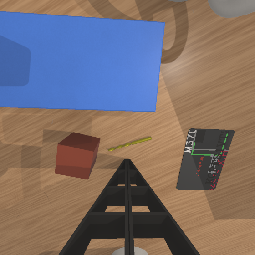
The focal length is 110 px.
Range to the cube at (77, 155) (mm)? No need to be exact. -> 99
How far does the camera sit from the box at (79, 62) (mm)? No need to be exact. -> 71
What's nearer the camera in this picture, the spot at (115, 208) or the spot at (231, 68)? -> spot at (231, 68)
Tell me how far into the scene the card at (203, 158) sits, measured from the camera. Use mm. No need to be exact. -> 139
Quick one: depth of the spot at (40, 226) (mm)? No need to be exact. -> 164
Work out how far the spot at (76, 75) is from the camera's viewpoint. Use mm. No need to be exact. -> 73
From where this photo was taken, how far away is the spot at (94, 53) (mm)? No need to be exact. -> 70
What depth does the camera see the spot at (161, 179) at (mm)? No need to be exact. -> 147
